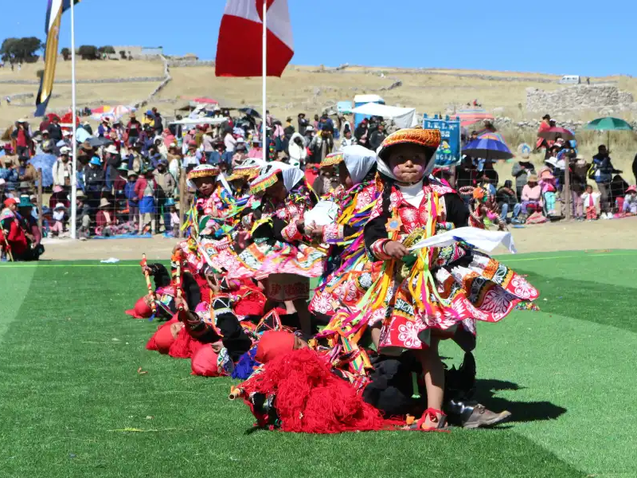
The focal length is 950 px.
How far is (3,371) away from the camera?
7.26 metres

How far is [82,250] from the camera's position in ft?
67.4

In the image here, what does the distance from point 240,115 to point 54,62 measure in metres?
20.9

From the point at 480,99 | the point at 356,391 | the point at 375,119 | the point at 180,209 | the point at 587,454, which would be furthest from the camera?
the point at 480,99

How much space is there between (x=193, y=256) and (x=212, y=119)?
25.2 m

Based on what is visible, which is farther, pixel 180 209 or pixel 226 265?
pixel 180 209

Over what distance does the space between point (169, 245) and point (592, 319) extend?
1304 cm

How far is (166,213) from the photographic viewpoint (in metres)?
23.2

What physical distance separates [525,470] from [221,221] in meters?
5.42

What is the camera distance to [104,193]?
911 inches

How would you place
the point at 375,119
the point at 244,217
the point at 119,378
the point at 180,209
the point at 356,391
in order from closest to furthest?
the point at 356,391, the point at 119,378, the point at 244,217, the point at 180,209, the point at 375,119

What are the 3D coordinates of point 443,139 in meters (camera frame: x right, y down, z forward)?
(3.19, -2.55, 24.16)

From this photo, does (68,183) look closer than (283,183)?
No

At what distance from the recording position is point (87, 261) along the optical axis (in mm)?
17968

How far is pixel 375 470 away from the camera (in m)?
4.45

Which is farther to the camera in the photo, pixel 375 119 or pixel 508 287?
pixel 375 119

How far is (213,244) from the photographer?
929 cm

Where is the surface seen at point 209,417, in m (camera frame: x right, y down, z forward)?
(-0.66, 1.07, 5.69)

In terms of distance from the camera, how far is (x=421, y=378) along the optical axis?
5.67 meters

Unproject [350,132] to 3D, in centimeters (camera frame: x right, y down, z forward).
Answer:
(109, -359, 3206)

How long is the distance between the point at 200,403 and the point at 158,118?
2951cm

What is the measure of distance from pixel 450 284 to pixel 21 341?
16.4ft

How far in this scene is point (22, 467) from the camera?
4.62 metres
